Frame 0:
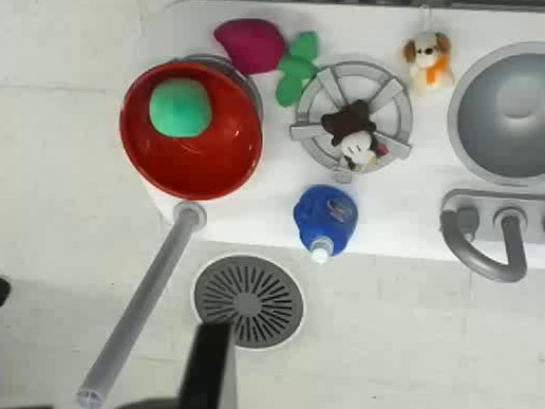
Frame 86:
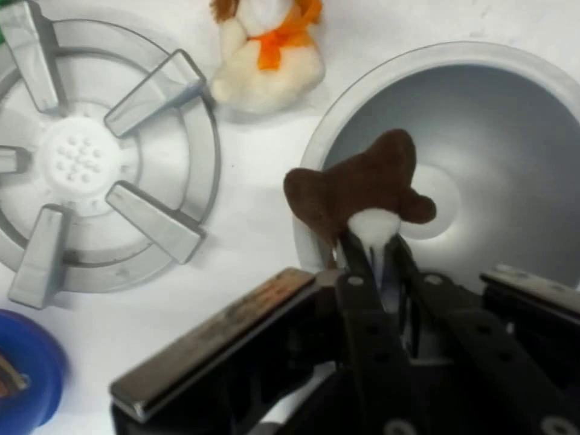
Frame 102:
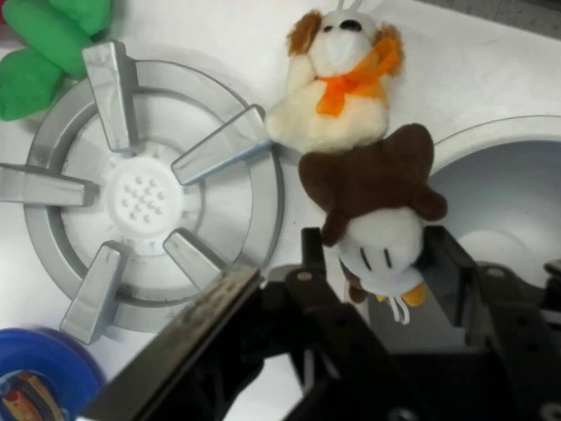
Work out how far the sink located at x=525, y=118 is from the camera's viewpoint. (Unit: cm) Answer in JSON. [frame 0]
{"estimate_cm": 86}
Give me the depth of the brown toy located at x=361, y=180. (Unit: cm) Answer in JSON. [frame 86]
{"estimate_cm": 17}
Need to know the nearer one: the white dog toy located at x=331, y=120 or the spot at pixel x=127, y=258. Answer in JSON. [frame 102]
{"estimate": "white dog toy located at x=331, y=120"}
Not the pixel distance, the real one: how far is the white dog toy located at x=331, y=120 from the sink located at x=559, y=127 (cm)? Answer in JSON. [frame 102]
{"estimate_cm": 11}
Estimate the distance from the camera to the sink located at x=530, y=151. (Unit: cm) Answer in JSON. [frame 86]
{"estimate_cm": 23}
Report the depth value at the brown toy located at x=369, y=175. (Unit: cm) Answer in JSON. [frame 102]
{"estimate_cm": 15}
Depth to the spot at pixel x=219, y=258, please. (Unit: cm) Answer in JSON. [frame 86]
{"estimate_cm": 24}
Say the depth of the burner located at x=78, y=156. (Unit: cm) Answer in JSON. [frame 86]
{"estimate_cm": 22}
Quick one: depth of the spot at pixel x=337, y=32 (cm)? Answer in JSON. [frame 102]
{"estimate_cm": 17}
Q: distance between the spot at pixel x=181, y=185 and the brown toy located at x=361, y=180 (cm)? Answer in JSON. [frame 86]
{"estimate_cm": 10}
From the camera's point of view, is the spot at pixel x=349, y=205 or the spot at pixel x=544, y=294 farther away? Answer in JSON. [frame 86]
{"estimate": "spot at pixel x=349, y=205"}
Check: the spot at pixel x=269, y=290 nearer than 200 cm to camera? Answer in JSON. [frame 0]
{"estimate": true}
